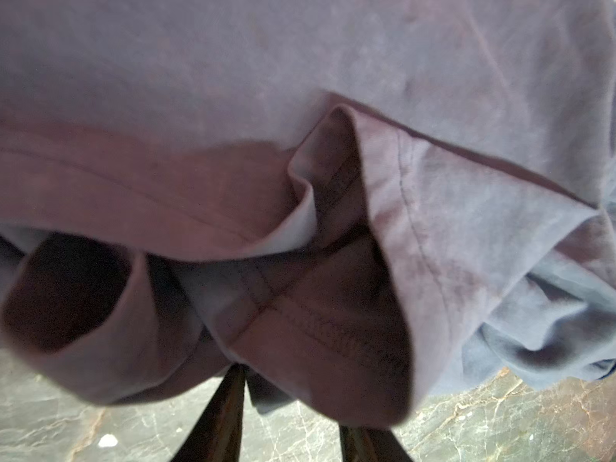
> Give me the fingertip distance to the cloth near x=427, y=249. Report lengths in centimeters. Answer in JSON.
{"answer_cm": 6.4}
